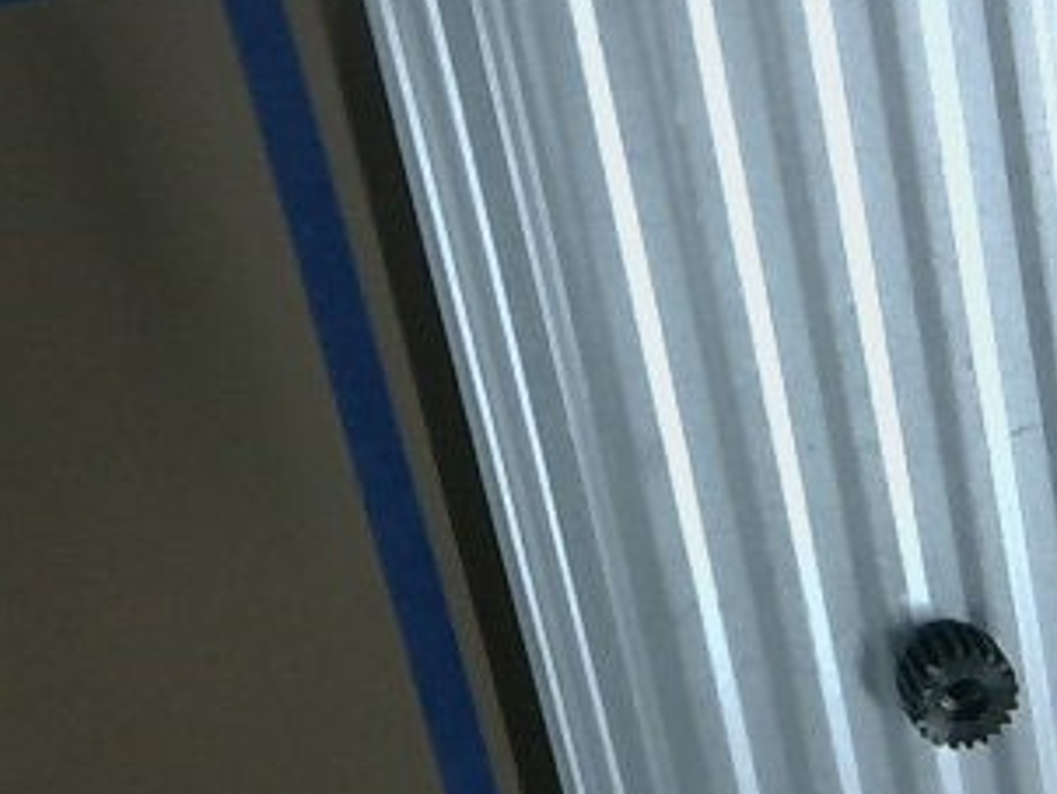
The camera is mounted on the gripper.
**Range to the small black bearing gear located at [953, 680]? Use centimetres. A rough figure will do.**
30 centimetres

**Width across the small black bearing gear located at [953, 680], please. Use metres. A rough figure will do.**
0.02 metres

